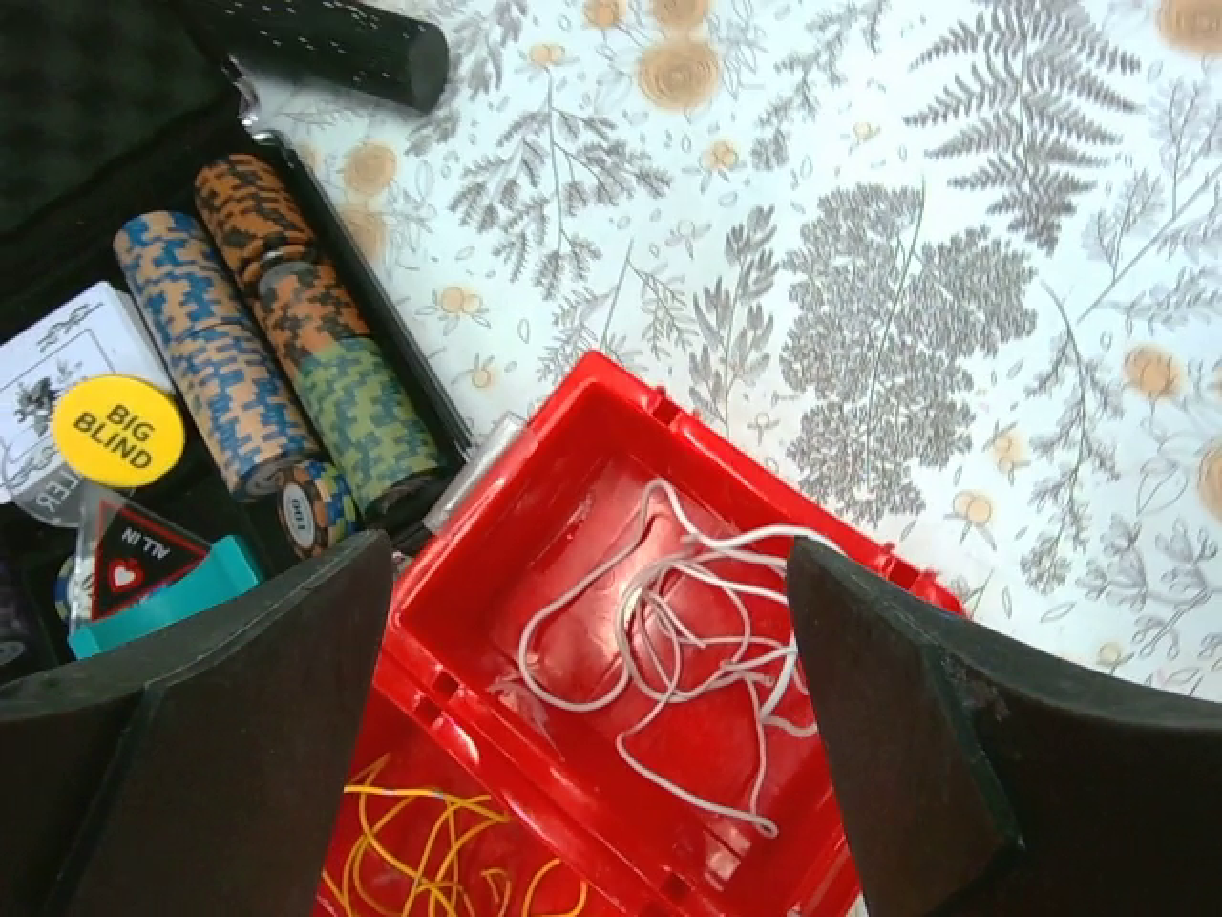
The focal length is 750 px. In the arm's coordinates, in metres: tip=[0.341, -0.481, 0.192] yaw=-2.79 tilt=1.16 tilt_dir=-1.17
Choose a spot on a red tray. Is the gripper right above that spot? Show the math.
Red tray: pixel (554, 507)
Where the gripper would land: (638, 619)
Offset right in the picture ≈ -0.031 m
Offset up in the picture ≈ 0.041 m
Picture right, in the arm's axes = (cos(yaw), sin(yaw)) = (cos(-2.79), sin(-2.79)) = (-0.939, -0.344)
Picture up, in the arm's axes = (-sin(yaw), cos(yaw)) = (0.344, -0.939)
Move = offset right · picture right + offset up · picture up = -0.031 · (-0.939, -0.344) + 0.041 · (0.344, -0.939) = (0.043, -0.028) m
New position = tip + move = (0.341, -0.481) + (0.043, -0.028) = (0.384, -0.509) m
Length of the move = √(0.043² + (-0.028)²) = 0.051 m
Lined up (within 0.02 m)? 0.051 ≥ 0.02, so no
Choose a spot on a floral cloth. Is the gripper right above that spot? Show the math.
Floral cloth: pixel (905, 239)
Where the gripper would land: (638, 619)
Offset right in the picture ≈ 0.121 m
Offset up in the picture ≈ 0.164 m
Picture right, in the arm's axes = (cos(yaw), sin(yaw)) = (cos(-2.79), sin(-2.79)) = (-0.939, -0.344)
Picture up, in the arm's axes = (-sin(yaw), cos(yaw)) = (0.344, -0.939)
Move = offset right · picture right + offset up · picture up = 0.121 · (-0.939, -0.344) + 0.164 · (0.344, -0.939) = (-0.057, -0.196) m
New position = tip + move = (0.341, -0.481) + (-0.057, -0.196) = (0.284, -0.677) m
Length of the move = √((-0.057)² + (-0.196)²) = 0.204 m
Lined up (within 0.02 m)? 0.204 ≥ 0.02, so no
